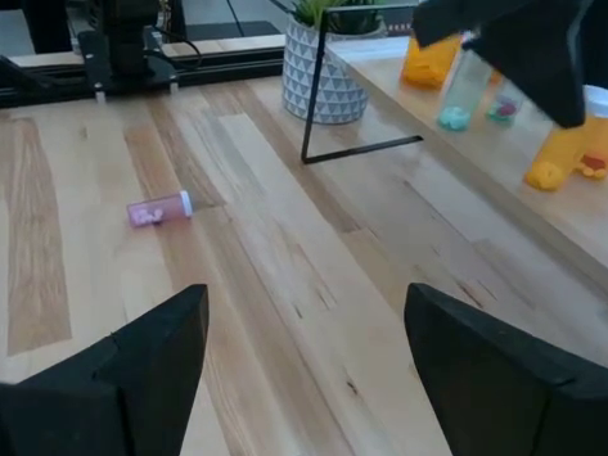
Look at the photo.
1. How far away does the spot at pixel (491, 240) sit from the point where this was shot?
Approximately 466 mm.
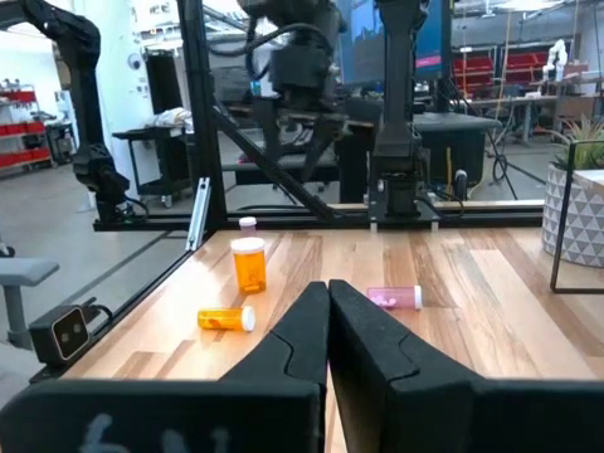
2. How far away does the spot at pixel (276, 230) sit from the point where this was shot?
Approximately 810 mm.
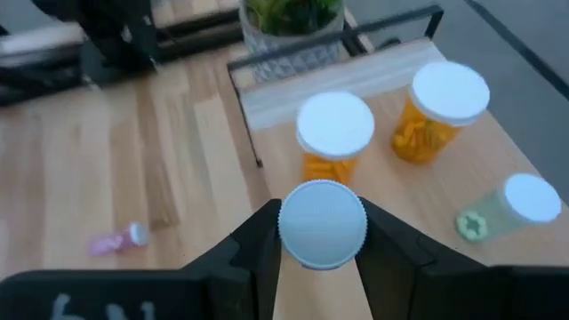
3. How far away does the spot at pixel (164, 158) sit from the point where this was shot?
Approximately 406 mm.
